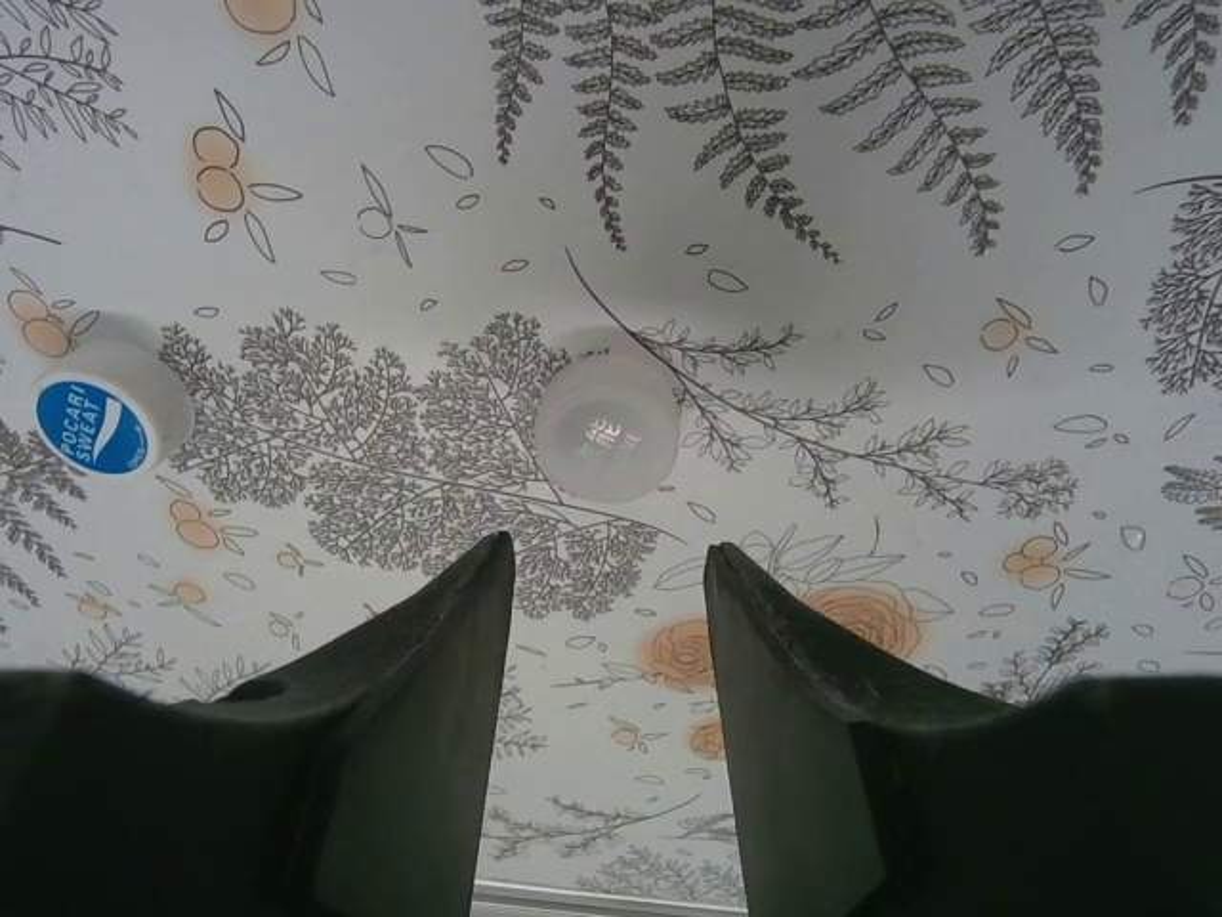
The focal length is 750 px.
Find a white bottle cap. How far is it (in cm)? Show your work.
Location: (111, 409)
Endpoints: (64, 457), (160, 361)
Size in the image = sqrt((160 - 64)^2 + (457 - 361)^2) = 136 px
Actual size ≈ 3.1 cm
Distance = focal length * actual size / size in the image = 750 * 3.1 / 136 = 17.1 cm
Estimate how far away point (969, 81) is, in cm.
13.2
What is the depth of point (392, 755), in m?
0.072
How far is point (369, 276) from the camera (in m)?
0.159
